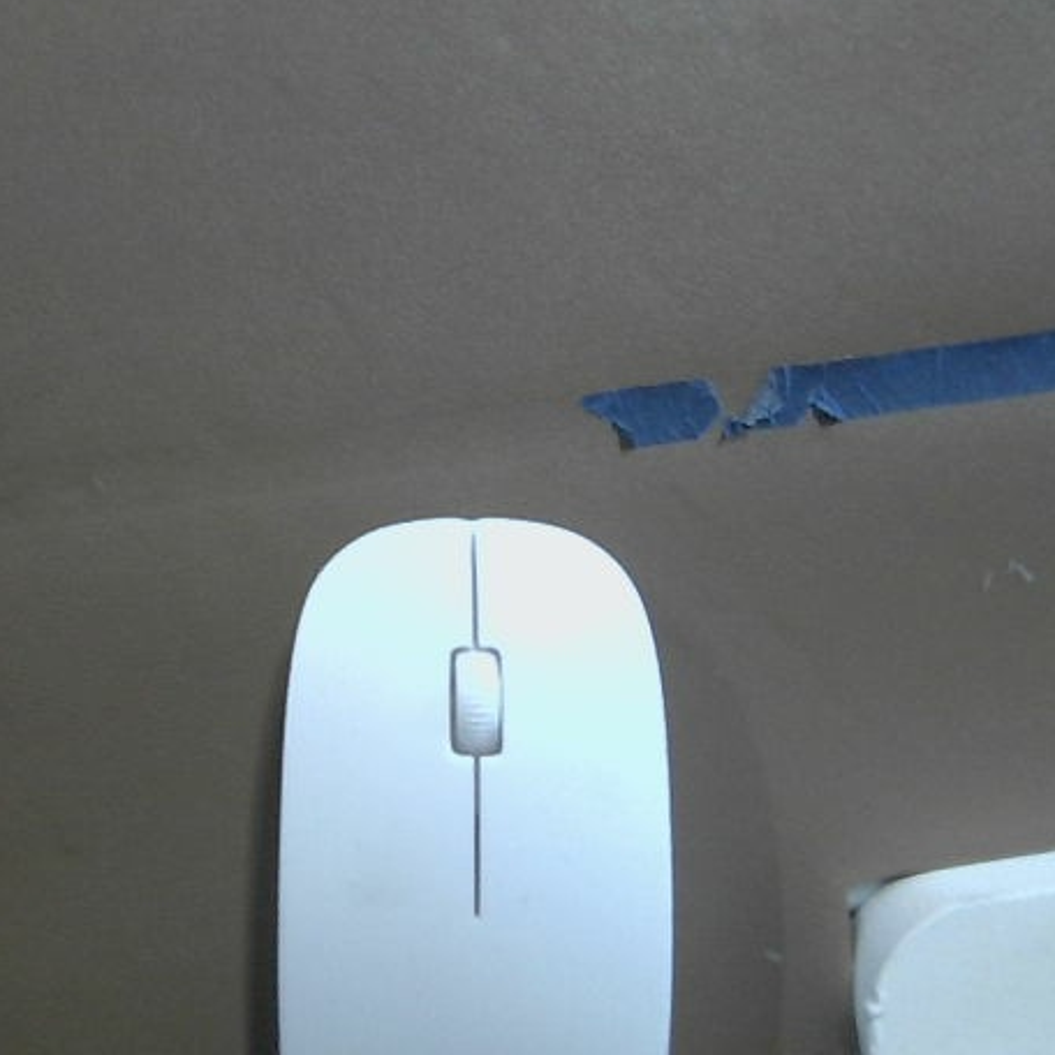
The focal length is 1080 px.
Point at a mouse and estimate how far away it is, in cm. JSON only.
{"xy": [477, 766], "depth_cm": 15.6}
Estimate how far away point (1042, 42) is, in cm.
17.7
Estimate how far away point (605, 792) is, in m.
0.16
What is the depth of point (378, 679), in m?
0.16
